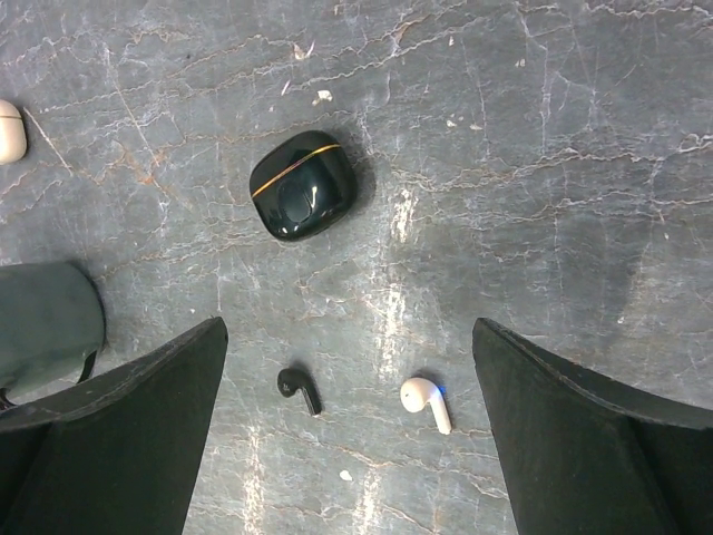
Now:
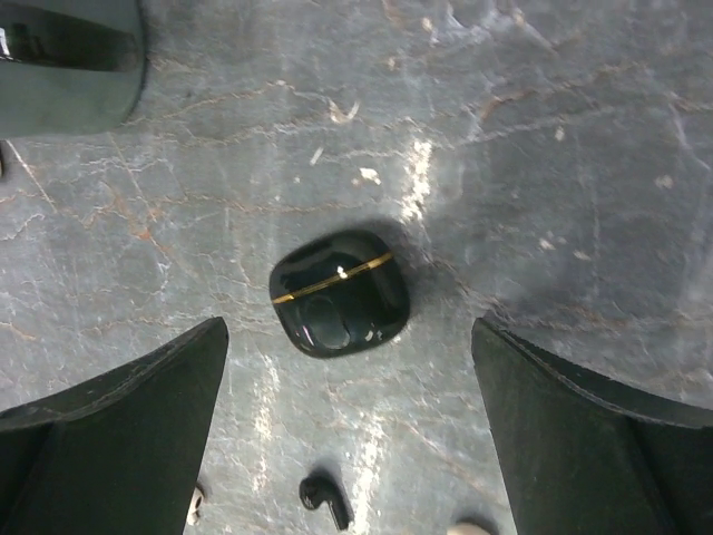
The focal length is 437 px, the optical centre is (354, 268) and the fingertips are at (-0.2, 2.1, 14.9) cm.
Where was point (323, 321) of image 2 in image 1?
[291, 200]
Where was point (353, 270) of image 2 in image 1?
[309, 155]
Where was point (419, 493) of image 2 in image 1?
[376, 362]
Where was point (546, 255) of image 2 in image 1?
[452, 132]
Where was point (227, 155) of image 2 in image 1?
[218, 99]
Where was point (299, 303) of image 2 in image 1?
[272, 190]
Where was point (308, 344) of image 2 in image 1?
[281, 230]
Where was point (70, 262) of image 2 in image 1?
[82, 219]
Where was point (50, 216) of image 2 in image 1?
[67, 180]
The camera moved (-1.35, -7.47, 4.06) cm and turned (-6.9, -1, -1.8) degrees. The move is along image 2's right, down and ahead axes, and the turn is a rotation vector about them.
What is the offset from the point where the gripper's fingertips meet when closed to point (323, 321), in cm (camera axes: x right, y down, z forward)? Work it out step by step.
In image 1: (291, 200)
Lens distortion: small
Without the rotation = (291, 200) rotated by (6.9, 1, 1.8) degrees = (300, 143)
Parallax in y = 143 − 321 = -178 px
Pixels from centre = 143 − 268 = -125 px
Depth = (focal length × move down − pixels from centre × move ahead) ÷ parallax = (437 × (-7.47) − (-125) × 4.06) ÷ (-178) = (-3264.39 − (-507.5)) ÷ (-178) = -2756.89 ÷ (-178) = 15.5 cm
Right of the camera = (x − centre x) × depth ÷ focal length = (323 − 354) × 15.5 ÷ 437 = -1.1 cm
Down from the camera = (y − centre y) × depth ÷ focal length = (321 − 268) × 15.5 ÷ 437 = 1.9 cm
Offset = (right, down, depth) − fingertips = (-1.1, 1.9, 15.5) − (-0.2, 2.1, 14.9) = (-0.9, -0.2, 0.6) cm
Between the fingers? yes
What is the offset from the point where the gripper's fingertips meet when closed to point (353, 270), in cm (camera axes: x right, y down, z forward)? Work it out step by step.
In image 1: (309, 155)
Lens distortion: small
Without the rotation = (309, 155) rotated by (6.9, 1, 1.8) degrees = (320, 96)
Parallax in y = 96 − 270 = -174 px
Pixels from centre = 96 − 268 = -172 px
Depth = (focal length × move down − pixels from centre × move ahead) ÷ parallax = (437 × (-7.47) − (-172) × 4.06) ÷ (-174) = (-3264.39 − (-698.32)) ÷ (-174) = -2566.07 ÷ (-174) = 14.7 cm
Right of the camera = (x − centre x) × depth ÷ focal length = (353 − 354) × 14.7 ÷ 437 = 0.0 cm
Down from the camera = (y − centre y) × depth ÷ focal length = (270 − 268) × 14.7 ÷ 437 = 0.1 cm
Offset = (right, down, depth) − fingertips = (0.0, 0.1, 14.7) − (-0.2, 2.1, 14.9) = (0.2, -2.0, -0.2) cm
Between the fingers? maybe
